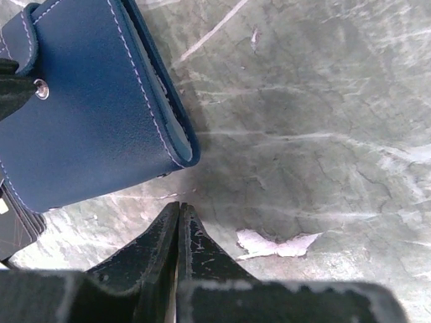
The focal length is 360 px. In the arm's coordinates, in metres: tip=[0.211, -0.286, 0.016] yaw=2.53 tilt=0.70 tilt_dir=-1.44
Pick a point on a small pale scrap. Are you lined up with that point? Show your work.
Small pale scrap: pixel (296, 246)
Spot straight below the gripper: (187, 206)
Error right in the image ≈ 0.046 m
Error up in the image ≈ -0.005 m
Image right, in the arm's axes = (cos(yaw), sin(yaw)) = (cos(2.53), sin(2.53)) = (-0.819, 0.574)
Image up, in the arm's axes = (-sin(yaw), cos(yaw)) = (-0.574, -0.819)
Move = error right × image right + error up × image up = 0.046 × (-0.819, 0.574) + (-0.005) × (-0.574, -0.819) = (-0.035, 0.030) m
Target = tip + move = (0.211, -0.286) + (-0.035, 0.030) = (0.176, -0.256) m
Length of the move = √((-0.035)² + 0.030²) = 0.046 m
Lined up (within 0.02 m)? 0.046 ≥ 0.02, so no
